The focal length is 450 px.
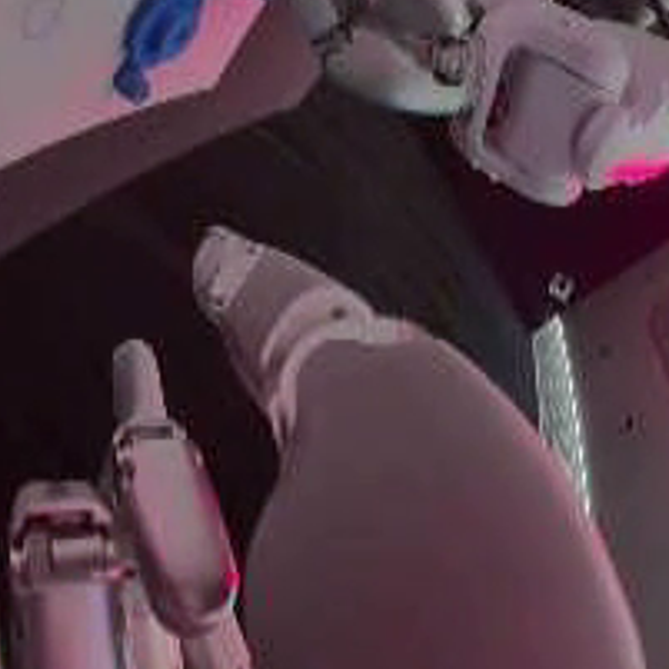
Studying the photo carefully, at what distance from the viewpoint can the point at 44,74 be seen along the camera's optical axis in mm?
199

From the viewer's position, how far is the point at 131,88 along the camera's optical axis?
0.268 meters

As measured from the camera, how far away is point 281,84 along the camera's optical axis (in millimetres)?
646

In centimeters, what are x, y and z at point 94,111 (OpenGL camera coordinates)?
(-15.6, 12.9, -27.1)

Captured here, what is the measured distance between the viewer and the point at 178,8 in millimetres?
243

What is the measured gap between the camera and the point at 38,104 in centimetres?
21.0

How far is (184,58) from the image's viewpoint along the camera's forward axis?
0.331 meters

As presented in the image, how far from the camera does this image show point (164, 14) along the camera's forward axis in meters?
0.239

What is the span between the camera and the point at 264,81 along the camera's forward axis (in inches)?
22.54

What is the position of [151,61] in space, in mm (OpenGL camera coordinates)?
(-111, 145, -261)

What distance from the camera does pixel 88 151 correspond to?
0.318m
